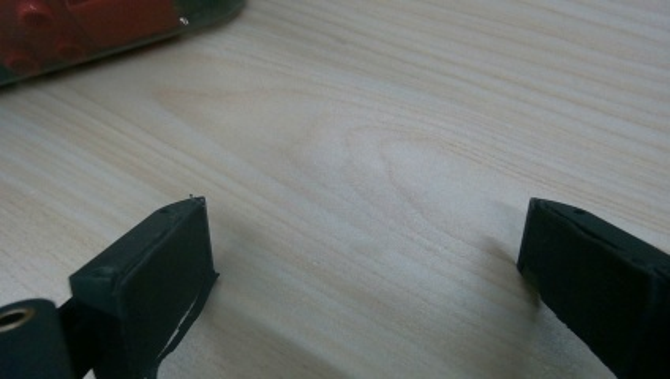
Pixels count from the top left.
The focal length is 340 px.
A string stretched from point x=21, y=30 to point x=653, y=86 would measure 227mm.
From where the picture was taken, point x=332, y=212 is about 108mm away.
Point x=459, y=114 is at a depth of 125mm.
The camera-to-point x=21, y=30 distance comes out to 113mm.
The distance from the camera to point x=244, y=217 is 107mm.
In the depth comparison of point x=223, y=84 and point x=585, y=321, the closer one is point x=585, y=321.
